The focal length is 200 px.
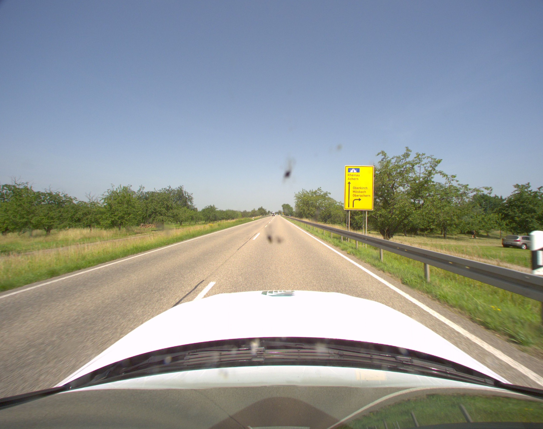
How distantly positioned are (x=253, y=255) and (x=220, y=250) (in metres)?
1.96

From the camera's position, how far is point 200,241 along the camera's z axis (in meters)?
11.8

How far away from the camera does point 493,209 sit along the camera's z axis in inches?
1446

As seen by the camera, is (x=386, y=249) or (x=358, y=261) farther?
(x=358, y=261)

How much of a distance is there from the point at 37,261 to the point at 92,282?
496 centimetres

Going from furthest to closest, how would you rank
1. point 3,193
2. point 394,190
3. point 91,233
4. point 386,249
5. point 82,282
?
1. point 3,193
2. point 91,233
3. point 394,190
4. point 386,249
5. point 82,282

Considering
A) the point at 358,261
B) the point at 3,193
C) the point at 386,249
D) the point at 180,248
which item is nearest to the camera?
the point at 386,249

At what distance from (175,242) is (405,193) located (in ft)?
45.4

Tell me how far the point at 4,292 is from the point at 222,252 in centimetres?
524

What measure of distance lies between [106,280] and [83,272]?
1.36 m

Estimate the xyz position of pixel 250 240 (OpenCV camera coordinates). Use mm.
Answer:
(-1458, 1591, 12128)

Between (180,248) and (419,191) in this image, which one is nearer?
(180,248)

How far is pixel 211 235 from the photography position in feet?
50.2

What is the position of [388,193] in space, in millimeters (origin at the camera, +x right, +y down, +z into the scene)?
(7904, -1354, 14233)

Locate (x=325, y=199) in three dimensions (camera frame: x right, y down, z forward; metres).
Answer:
(9.86, -2.79, 40.29)

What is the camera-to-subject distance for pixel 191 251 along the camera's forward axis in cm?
857

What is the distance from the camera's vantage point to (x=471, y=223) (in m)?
29.3

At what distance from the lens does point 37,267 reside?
273 inches

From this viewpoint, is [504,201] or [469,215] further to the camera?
[504,201]

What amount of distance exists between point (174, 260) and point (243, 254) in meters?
2.41

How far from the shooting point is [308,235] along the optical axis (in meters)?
14.9

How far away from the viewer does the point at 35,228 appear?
26.5m

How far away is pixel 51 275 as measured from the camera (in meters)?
5.15
